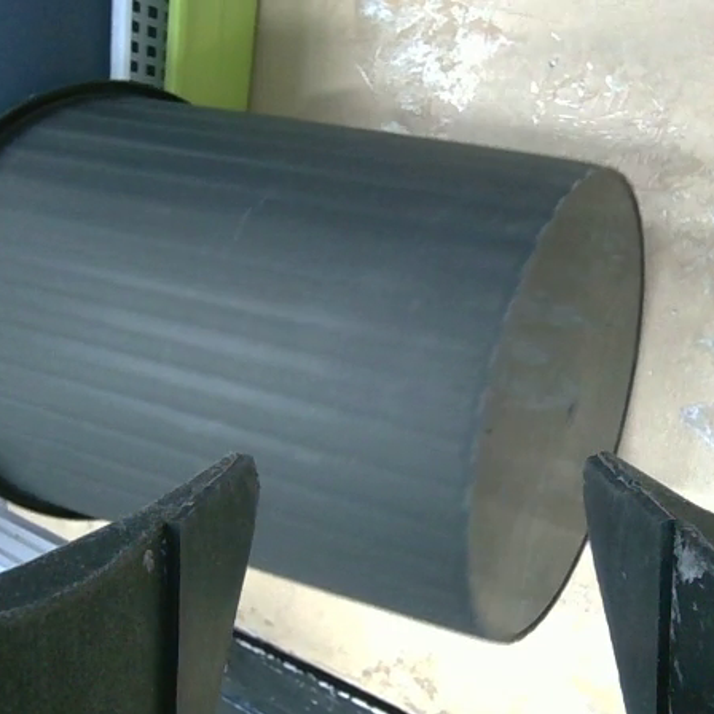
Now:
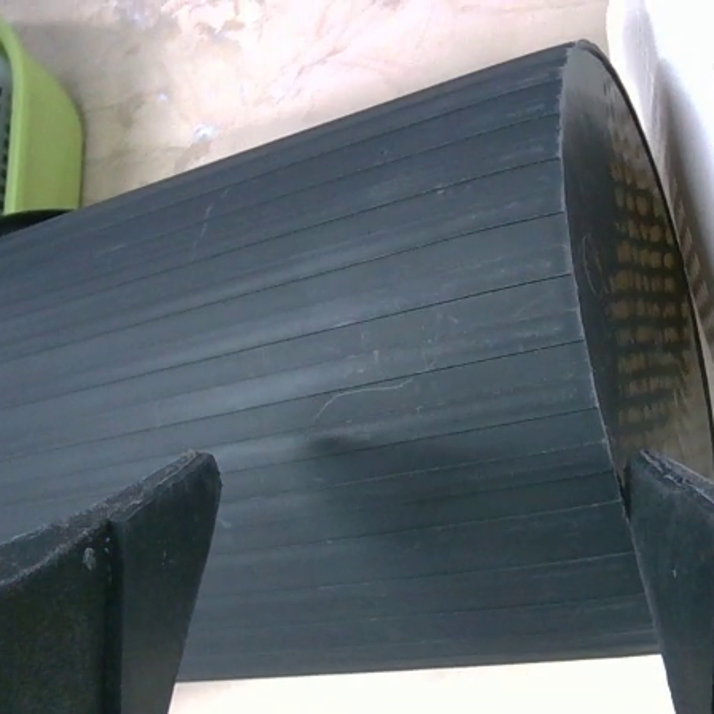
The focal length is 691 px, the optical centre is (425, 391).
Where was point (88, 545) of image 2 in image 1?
on the gripper
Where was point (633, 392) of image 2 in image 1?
moved
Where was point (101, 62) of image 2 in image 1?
out of view
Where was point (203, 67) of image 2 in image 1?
out of view
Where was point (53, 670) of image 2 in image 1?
on the gripper
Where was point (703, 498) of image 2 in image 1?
on the gripper
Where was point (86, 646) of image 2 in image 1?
on the gripper
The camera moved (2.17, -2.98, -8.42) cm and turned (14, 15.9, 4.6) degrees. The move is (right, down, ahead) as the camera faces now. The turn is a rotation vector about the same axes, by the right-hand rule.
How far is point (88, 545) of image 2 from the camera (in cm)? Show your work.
Match in image 1: it moves with the camera, so can't triangulate
Estimated depth ≈ 9.3 cm
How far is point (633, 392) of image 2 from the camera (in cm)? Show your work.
Match in image 1: it moved, so can't triangulate
Estimated depth ≈ 18.7 cm
